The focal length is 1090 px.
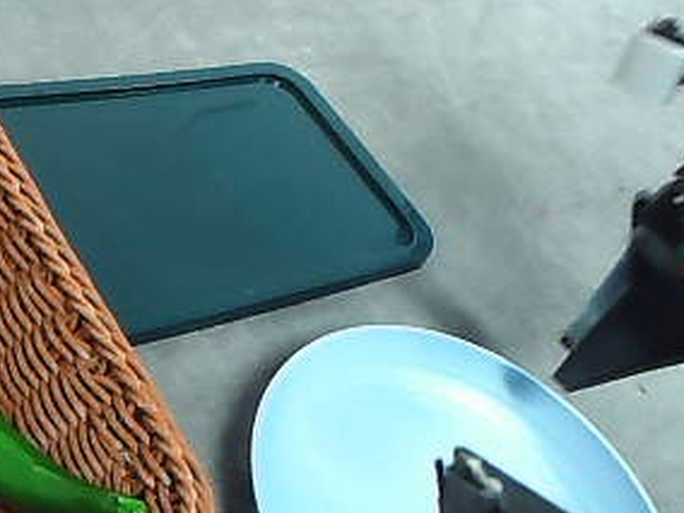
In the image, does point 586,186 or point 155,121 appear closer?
point 155,121

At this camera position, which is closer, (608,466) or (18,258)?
(18,258)

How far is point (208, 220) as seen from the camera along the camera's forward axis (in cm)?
54.6

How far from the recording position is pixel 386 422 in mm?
503

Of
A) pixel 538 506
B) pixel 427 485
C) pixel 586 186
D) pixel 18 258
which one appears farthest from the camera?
pixel 586 186

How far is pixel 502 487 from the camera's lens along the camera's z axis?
119 millimetres

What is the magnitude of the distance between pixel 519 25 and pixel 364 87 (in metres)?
0.209

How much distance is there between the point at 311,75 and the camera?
0.685 m

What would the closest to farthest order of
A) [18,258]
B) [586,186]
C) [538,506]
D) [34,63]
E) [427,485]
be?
[538,506] → [18,258] → [427,485] → [34,63] → [586,186]

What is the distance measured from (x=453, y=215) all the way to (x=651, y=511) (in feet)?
0.674

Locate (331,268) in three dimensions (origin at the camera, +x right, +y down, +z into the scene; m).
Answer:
(-0.006, 0.006, 0.564)

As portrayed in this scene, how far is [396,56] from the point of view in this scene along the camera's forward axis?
748 mm

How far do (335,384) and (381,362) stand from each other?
0.101 ft

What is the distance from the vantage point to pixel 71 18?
2.019ft

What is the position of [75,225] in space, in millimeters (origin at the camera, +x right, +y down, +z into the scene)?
(-124, -15, 501)

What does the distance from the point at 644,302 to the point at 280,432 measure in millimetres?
170

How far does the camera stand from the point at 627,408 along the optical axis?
598 mm

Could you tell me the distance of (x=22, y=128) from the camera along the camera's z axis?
1.738ft

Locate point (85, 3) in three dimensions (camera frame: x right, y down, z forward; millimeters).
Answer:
(-150, -149, 631)

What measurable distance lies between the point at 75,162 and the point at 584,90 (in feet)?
1.436

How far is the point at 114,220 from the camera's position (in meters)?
0.515

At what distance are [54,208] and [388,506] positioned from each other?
0.204m

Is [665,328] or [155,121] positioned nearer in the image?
[665,328]
